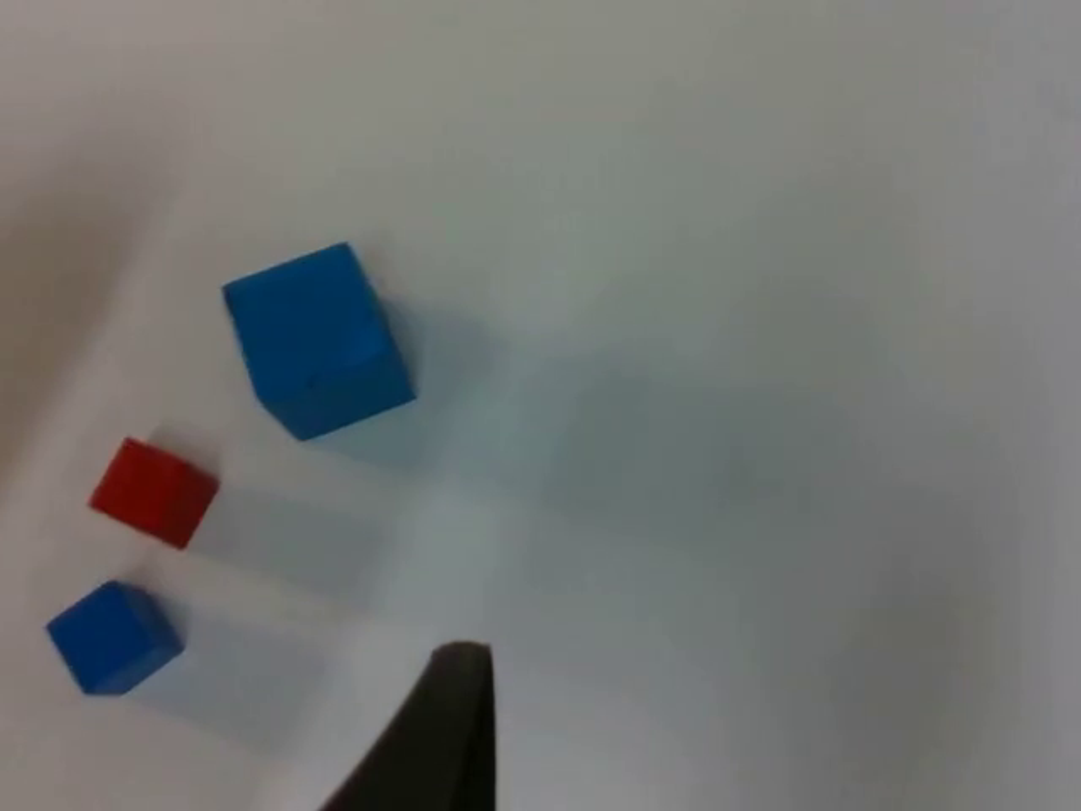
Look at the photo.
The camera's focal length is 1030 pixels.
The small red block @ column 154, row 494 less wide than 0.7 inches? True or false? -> False.
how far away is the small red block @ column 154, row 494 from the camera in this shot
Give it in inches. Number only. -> 14.8
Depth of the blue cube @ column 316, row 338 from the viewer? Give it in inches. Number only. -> 14.5
